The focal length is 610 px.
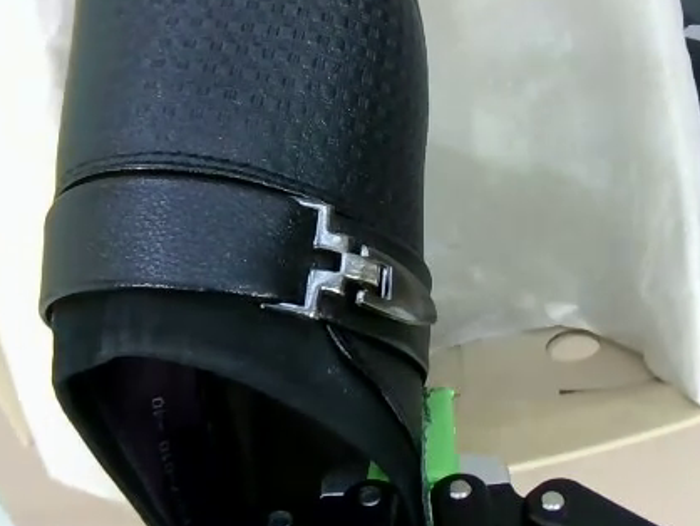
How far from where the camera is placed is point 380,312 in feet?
0.364

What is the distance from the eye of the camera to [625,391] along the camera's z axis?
245 mm

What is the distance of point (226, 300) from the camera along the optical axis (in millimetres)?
96

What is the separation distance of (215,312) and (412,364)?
4.3 cm

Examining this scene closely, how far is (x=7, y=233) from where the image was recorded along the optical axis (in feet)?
0.997

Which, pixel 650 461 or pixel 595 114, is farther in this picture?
pixel 650 461

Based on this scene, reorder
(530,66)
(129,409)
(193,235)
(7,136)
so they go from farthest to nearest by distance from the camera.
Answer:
1. (530,66)
2. (7,136)
3. (129,409)
4. (193,235)

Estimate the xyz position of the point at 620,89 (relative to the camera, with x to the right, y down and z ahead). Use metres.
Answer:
(0.103, -0.066, 0.211)

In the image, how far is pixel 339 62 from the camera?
115 millimetres

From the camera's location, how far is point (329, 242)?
0.106m

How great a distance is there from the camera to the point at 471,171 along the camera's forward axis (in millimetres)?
313

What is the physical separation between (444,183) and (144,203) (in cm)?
23.7

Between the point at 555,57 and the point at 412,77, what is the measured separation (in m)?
0.151

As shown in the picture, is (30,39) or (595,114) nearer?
(30,39)

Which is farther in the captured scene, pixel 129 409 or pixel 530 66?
pixel 530 66

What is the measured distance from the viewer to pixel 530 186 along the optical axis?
30.7cm

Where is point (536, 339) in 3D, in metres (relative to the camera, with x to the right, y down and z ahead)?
(0.100, 0.042, 0.317)

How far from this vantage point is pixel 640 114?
20.0 cm

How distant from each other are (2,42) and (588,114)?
253 millimetres

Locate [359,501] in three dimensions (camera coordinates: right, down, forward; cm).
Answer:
(0.1, 4.2, 10.1)

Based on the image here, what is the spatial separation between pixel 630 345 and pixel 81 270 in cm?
25.0

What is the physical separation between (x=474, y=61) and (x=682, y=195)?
13.6cm

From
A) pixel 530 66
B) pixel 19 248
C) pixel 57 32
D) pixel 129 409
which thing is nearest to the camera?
pixel 129 409
